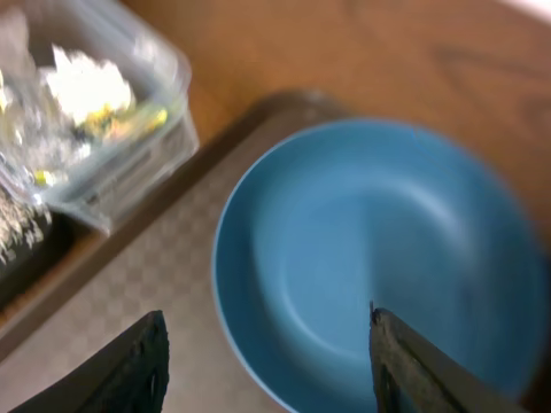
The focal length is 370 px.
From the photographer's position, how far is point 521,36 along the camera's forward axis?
0.361m

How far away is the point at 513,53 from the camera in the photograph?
0.354 metres

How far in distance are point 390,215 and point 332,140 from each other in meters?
0.074

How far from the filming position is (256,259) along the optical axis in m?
0.279

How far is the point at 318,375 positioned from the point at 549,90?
31.7 centimetres

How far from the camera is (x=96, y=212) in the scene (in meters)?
0.258

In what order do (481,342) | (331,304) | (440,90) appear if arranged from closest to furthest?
(481,342) → (331,304) → (440,90)

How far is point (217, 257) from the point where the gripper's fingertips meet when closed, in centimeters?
15.1

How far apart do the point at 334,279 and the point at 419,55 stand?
0.233 metres

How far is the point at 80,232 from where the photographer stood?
0.292 meters

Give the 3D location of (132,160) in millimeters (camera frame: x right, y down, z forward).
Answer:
(-96, -31, 246)

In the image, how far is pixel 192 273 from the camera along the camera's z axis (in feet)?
0.931

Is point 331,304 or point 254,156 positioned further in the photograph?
point 254,156

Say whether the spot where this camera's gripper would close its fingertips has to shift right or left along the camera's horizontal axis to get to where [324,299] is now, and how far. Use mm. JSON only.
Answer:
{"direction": "right", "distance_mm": 39}

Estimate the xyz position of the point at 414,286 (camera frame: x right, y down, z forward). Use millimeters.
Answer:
(100, 57, 271)

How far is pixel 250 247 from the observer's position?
27.7 cm

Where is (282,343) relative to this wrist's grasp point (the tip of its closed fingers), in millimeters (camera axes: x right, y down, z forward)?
(9, 60, 162)

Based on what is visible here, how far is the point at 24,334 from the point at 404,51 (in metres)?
0.405

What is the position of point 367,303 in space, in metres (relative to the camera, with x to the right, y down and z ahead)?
(0.065, 0.069, 0.268)

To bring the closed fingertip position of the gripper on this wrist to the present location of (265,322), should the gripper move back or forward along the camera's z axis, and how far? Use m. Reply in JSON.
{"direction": "forward", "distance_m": 0.167}

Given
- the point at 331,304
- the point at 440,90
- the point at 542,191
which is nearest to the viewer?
the point at 331,304

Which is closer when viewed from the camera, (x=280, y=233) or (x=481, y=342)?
(x=481, y=342)

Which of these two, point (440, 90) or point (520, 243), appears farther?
point (440, 90)

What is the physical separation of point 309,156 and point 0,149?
202mm

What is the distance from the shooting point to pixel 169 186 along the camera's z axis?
298 millimetres

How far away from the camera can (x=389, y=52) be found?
0.361 metres

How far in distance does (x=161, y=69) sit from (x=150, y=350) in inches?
8.08
